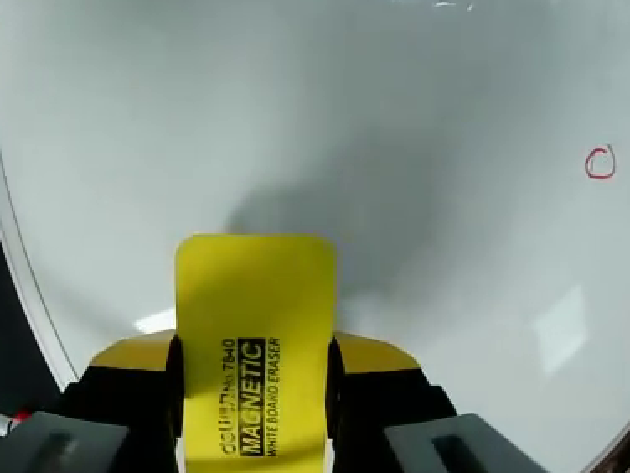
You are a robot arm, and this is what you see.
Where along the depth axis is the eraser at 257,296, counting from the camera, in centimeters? 9.9 centimeters.
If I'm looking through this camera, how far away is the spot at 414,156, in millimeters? About 162 millimeters from the camera.
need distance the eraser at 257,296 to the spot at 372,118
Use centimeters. I get 10.4 centimeters.
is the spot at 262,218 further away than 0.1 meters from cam Yes
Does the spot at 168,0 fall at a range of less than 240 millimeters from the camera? Yes
